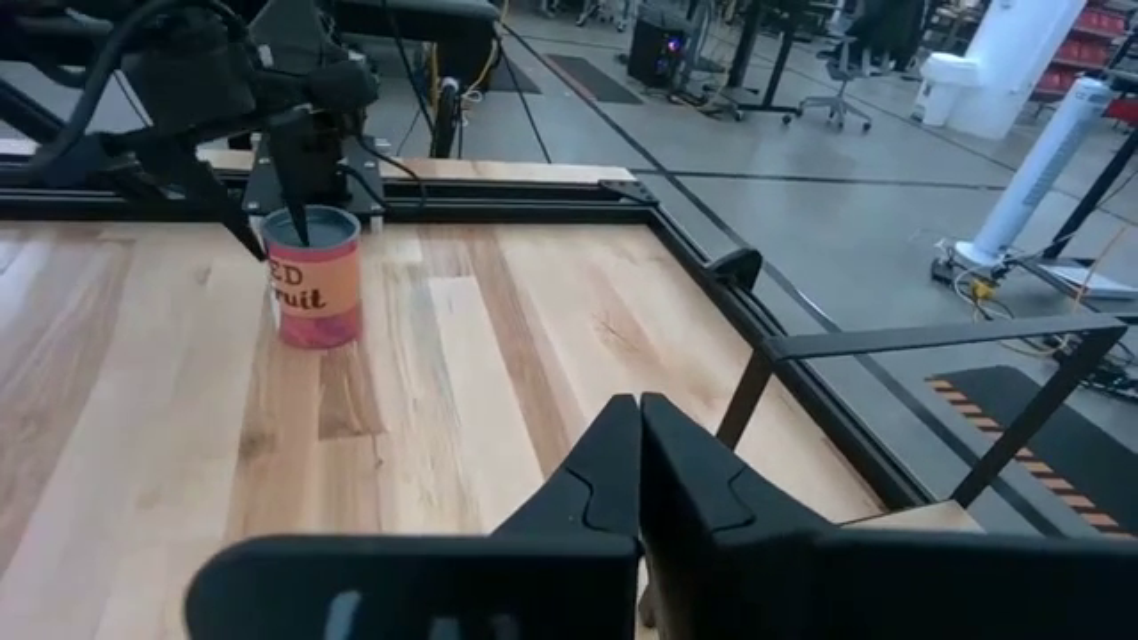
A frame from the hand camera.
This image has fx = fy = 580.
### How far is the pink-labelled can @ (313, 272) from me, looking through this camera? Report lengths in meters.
0.385 meters.

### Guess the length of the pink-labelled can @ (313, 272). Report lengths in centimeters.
10.0 centimeters.

